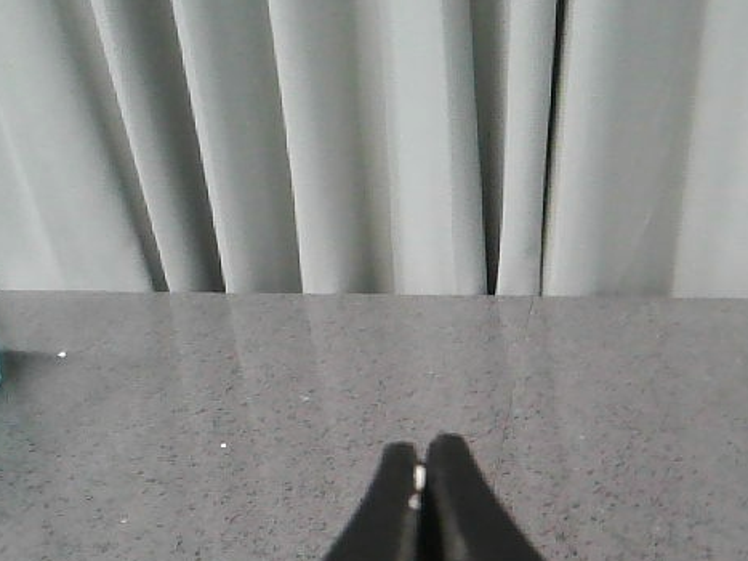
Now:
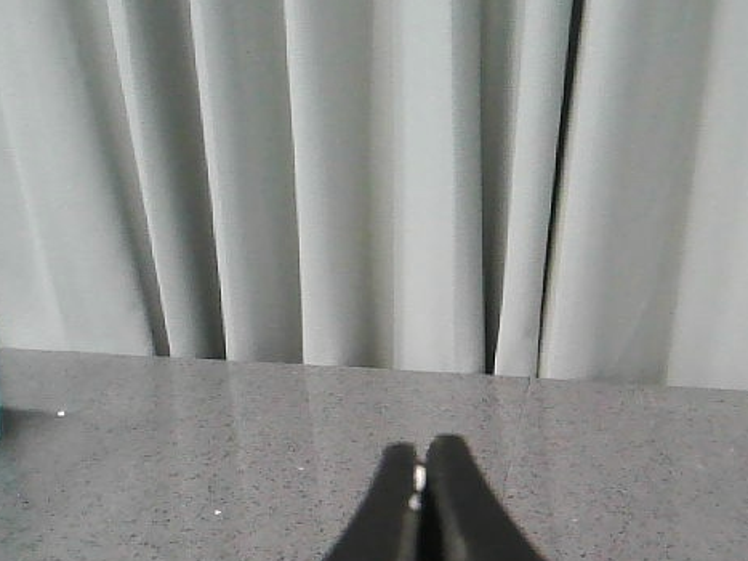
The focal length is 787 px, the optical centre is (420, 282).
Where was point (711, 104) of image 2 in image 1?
[715, 0]
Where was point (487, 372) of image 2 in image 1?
[490, 292]
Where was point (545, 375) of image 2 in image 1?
[548, 291]
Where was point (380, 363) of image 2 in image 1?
[381, 285]
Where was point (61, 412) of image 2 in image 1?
[62, 353]
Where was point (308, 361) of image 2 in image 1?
[307, 289]
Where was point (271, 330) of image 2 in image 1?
[269, 260]
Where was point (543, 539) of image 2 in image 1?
[550, 458]
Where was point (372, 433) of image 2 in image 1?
[375, 360]
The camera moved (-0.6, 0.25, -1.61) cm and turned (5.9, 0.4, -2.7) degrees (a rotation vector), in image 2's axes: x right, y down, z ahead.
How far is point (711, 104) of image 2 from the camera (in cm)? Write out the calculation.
In image 1: (715, 0)
Lens distortion: small
Without the rotation = (715, 0) rotated by (-5.9, -0.4, 2.7) degrees = (711, 102)
Disparity in y = 102 − 104 = -2 px, too small to triangulate
Depth ≈ 67.6 cm
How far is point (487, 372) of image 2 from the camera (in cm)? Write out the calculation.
In image 1: (490, 292)
Lens distortion: small
Without the rotation = (490, 292) rotated by (-5.9, -0.4, 2.7) degrees = (482, 377)
Disparity in x = 482 − 487 = -5 px, too small to triangulate
Depth ≈ 77.8 cm
